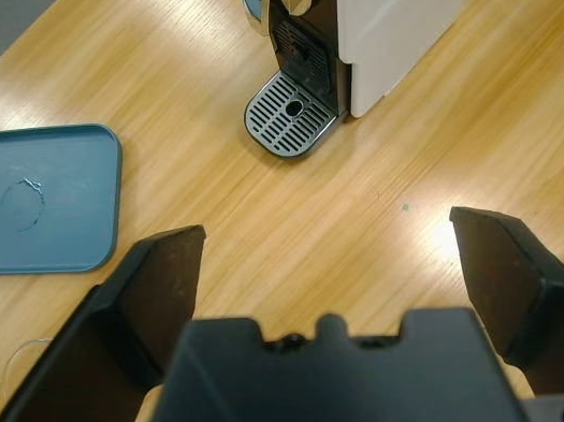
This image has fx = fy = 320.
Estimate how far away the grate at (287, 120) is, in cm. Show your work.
True size ≈ 8.2 cm
Opposite edges: (257, 95), (314, 142)
Size in the image = √((314 - 257)² + (142 - 95)²) = 74 px
Distance = focal length · true size / size in the image = 320 · 8.2 / 74 = 35.5 cm
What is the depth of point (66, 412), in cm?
6.3
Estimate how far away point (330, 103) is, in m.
0.325
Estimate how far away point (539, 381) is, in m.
0.083
